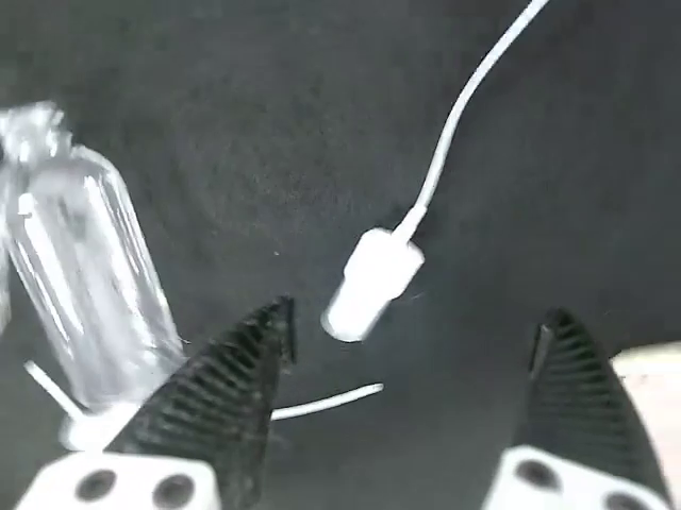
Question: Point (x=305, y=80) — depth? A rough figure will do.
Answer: Around 16 centimeters.

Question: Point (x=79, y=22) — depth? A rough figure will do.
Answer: Around 16 centimeters.

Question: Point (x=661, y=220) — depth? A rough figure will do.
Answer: Around 18 centimeters.

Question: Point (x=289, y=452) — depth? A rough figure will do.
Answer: Around 24 centimeters.

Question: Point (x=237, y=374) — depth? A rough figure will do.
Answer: Around 10 centimeters.

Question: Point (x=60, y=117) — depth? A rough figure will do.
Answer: Around 15 centimeters.

